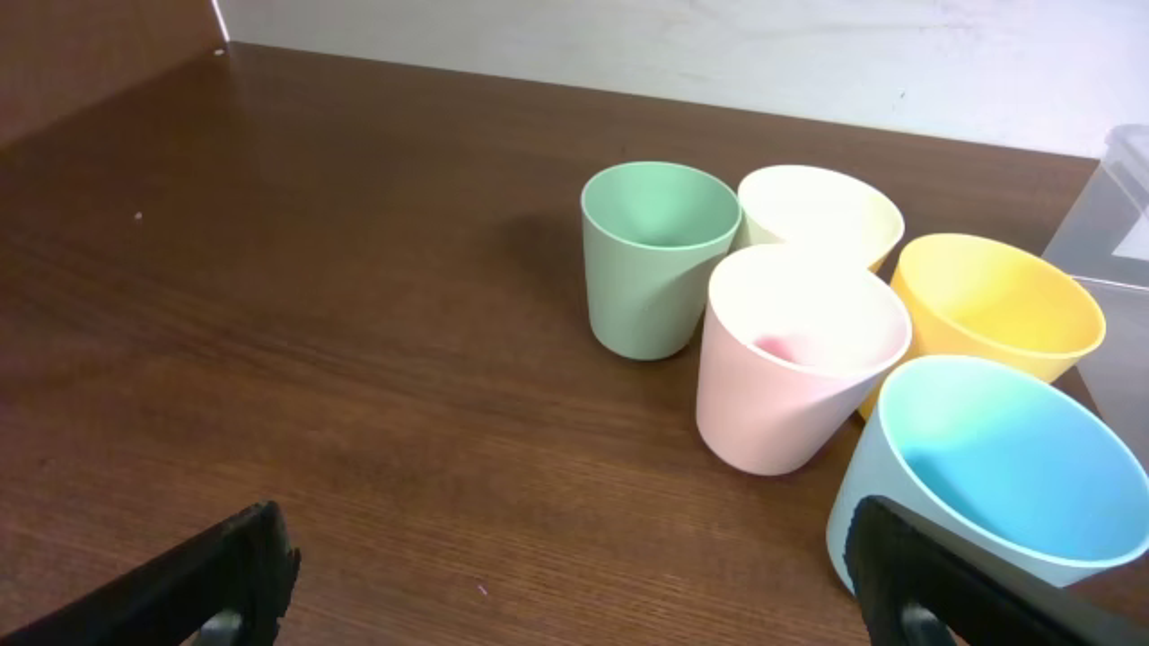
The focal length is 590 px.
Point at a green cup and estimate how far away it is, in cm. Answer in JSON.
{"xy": [659, 207], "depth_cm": 31.1}
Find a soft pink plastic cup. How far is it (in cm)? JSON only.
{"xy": [808, 334], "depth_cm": 27.1}
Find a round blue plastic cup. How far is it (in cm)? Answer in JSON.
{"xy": [988, 451], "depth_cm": 22.0}
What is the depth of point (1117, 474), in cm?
18.1
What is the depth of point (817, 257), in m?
0.250
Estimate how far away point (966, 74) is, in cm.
50.3
